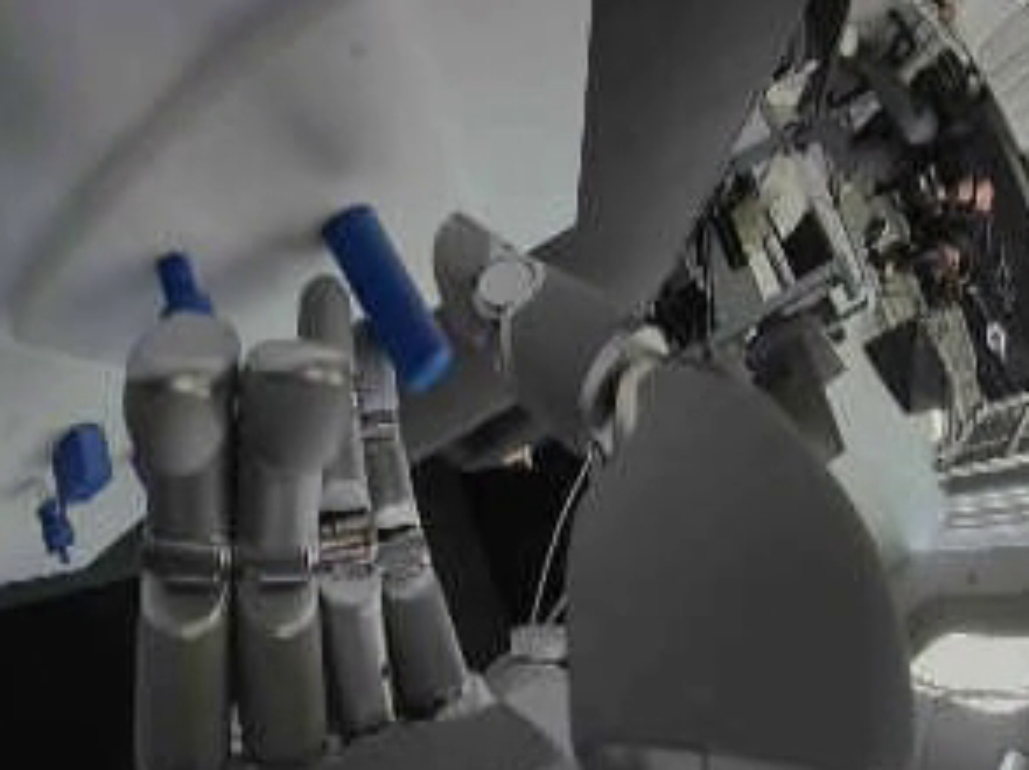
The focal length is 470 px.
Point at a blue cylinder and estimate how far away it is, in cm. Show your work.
Position in the image: (369, 264)
Edge pixels: (340, 212), (436, 382)
Span in the image = √((436 − 340)² + (382 − 212)²) = 195 px
Physical span ≈ 4.9 cm
Distance from the camera = focal length × physical span ÷ span in the image = 470 × 4.9 ÷ 195 = 11.8 cm
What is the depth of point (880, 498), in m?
2.839
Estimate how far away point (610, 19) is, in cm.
11.6
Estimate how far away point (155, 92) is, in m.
0.067
